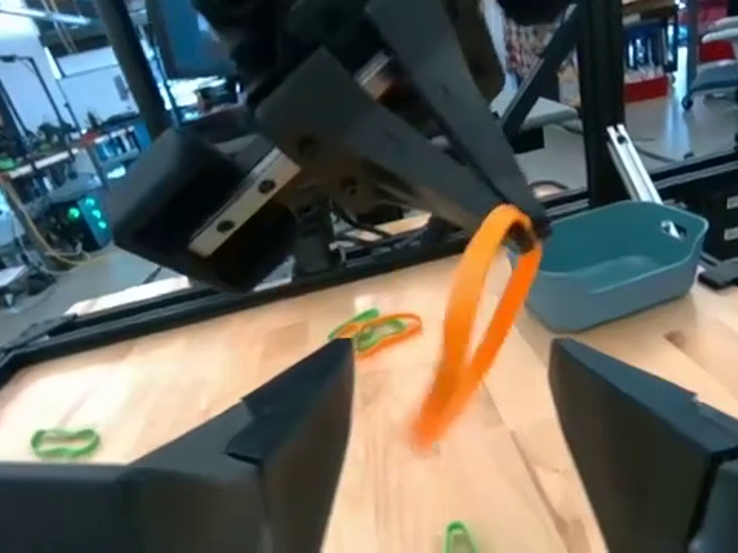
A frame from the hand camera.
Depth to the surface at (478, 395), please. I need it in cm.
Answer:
36 centimeters.
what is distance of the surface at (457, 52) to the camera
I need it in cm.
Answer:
13 centimeters.
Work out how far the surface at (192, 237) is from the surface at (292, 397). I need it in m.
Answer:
0.11 meters.
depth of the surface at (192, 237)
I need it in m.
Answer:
0.17 meters.
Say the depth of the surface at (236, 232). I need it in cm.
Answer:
19 centimeters.
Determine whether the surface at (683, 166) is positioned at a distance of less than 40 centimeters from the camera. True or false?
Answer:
False.
